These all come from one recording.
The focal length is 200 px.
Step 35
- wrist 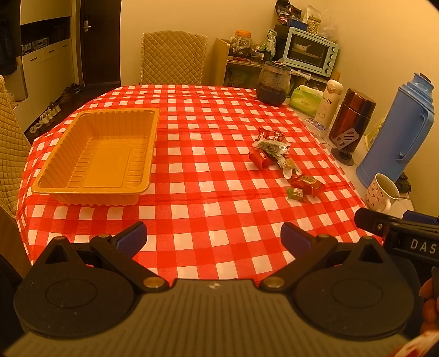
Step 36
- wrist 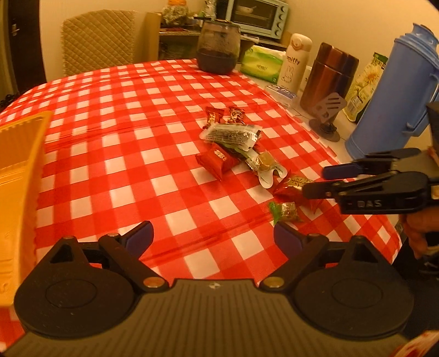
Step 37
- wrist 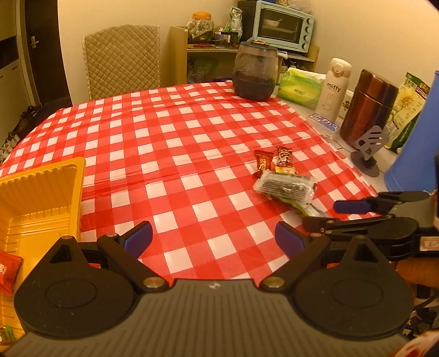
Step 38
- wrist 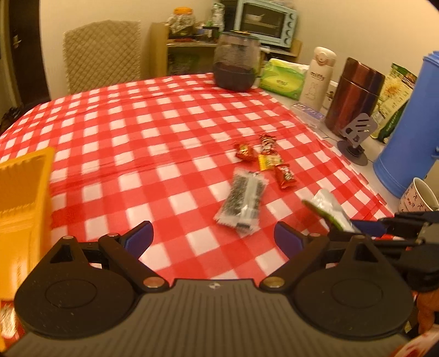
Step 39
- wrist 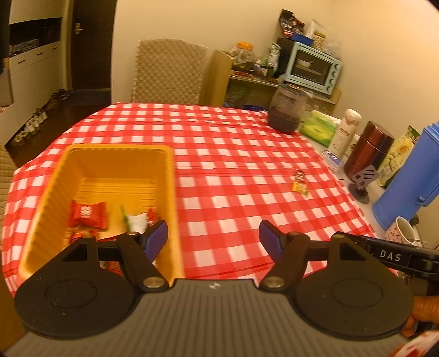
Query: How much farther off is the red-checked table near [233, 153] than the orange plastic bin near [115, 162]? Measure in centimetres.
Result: 16.6
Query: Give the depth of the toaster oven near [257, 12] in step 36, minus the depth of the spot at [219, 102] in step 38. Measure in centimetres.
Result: 54.4
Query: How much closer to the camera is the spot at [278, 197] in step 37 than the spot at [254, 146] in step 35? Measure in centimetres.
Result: 21.7
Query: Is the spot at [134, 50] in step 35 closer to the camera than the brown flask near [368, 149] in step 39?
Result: No
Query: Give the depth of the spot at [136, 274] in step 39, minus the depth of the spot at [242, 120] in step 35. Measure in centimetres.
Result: -54.9
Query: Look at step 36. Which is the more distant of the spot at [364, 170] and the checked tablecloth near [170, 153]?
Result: checked tablecloth near [170, 153]
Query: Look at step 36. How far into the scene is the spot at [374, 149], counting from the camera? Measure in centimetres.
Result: 32.7
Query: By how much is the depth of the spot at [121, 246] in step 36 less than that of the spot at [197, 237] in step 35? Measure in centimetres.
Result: 22.0
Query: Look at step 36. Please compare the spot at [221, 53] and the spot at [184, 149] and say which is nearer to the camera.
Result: spot at [184, 149]
